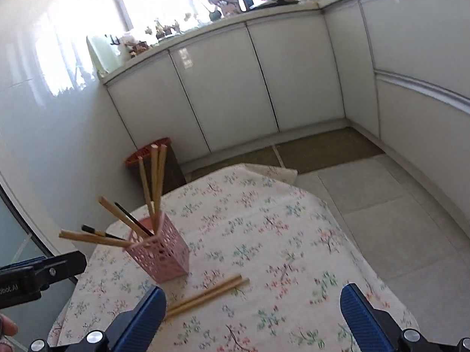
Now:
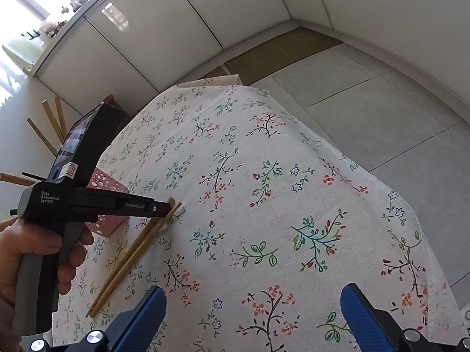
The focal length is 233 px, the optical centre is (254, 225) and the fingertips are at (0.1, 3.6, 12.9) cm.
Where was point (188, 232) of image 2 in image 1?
[252, 308]
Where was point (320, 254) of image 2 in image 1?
[355, 346]
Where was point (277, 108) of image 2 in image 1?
[334, 224]
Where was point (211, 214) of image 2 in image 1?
[275, 300]
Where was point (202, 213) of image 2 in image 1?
[268, 297]
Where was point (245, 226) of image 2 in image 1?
[304, 316]
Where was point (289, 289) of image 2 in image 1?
out of view
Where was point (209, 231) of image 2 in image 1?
[273, 313]
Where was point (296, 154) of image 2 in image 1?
[349, 272]
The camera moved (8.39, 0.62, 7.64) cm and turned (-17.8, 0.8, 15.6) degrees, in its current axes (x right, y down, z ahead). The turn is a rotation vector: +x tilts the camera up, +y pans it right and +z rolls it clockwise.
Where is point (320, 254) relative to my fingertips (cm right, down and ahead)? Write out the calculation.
In image 1: (355, 346)
Lens distortion: too large to triangulate
Depth ~ 17.5 cm
Right of the camera ~ 5.2 cm
Down from the camera ~ 2.2 cm
Offset = (right, down, depth) - fingertips = (5.2, 2.2, 17.5) - (0.1, 3.6, 12.9) = (5.1, -1.4, 4.6) cm
Would the fingertips close on that exact spot? no
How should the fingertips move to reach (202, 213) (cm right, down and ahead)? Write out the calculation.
In image 1: (268, 297)
Lens distortion: small
Without the rotation = (268, 297) rotated by (17.8, -0.8, -15.6) degrees = (273, 218)
Shift in x = 273 - 202 = 71 px
Pixels from centre = 273 - 254 = 19 px
Depth = (focal length * move right - pixels from centre * move ahead) / shift = (233 * 8.39 - 19 * 7.64) / 71 = (1954.87 - 145.16) / 71 = 1809.71 / 71 = 25.5 cm
Right of the camera = (x - centre x) * depth / focal length = (202 - 254) * 25.5 / 233 = -5.7 cm
Down from the camera = (y - centre y) * depth / focal length = (213 - 225) * 25.5 / 233 = -1.3 cm
Offset = (right, down, depth) - fingertips = (-5.7, -1.3, 25.5) - (0.1, 3.6, 12.9) = (-5.8, -4.9, 12.6) cm
Would the fingertips close on that exact spot? no
